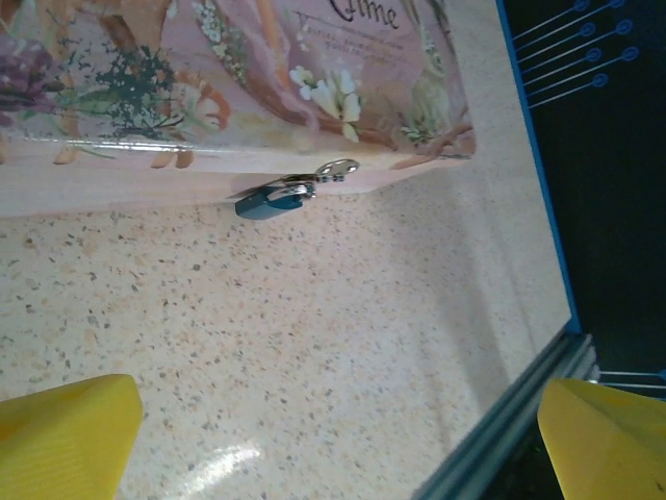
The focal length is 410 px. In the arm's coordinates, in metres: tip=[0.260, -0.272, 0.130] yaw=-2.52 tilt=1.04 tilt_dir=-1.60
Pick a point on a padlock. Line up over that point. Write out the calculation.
Padlock: pixel (269, 201)
Going straight down, the gripper lands at: (143, 381)
Error right in the image ~ 0.032 m
Error up in the image ~ 0.081 m
Image right, in the arm's axes = (cos(yaw), sin(yaw)) = (cos(-2.52), sin(-2.52)) = (-0.813, -0.582)
Image up, in the arm's axes = (-sin(yaw), cos(yaw)) = (0.582, -0.813)
Move = error right * image right + error up * image up = 0.032 * (-0.813, -0.582) + 0.081 * (0.582, -0.813) = (0.021, -0.084) m
New position = tip + move = (0.260, -0.272) + (0.021, -0.084) = (0.281, -0.356) m
Length of the move = sqrt(0.021**2 + (-0.084)**2) = 0.087 m
Lined up already (within 0.02 m)? 0.087 >= 0.02, so no
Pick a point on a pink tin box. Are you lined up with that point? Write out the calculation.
Pink tin box: pixel (155, 172)
Going straight down, the gripper lands at: (143, 381)
Error right in the image ~ -0.031 m (measured in the arm's xy plane; from this camera angle, the point appears right of the landing spot)
Error up in the image ~ 0.064 m
Image right, in the arm's axes = (cos(yaw), sin(yaw)) = (cos(-2.52), sin(-2.52)) = (-0.813, -0.582)
Image up, in the arm's axes = (-sin(yaw), cos(yaw)) = (0.582, -0.813)
Move = error right * image right + error up * image up = -0.031 * (-0.813, -0.582) + 0.064 * (0.582, -0.813) = (0.062, -0.034) m
New position = tip + move = (0.260, -0.272) + (0.062, -0.034) = (0.322, -0.306) m
Length of the move = sqrt(0.062**2 + (-0.034)**2) = 0.071 m
Lined up (within 0.02 m)? 0.071 >= 0.02, so no
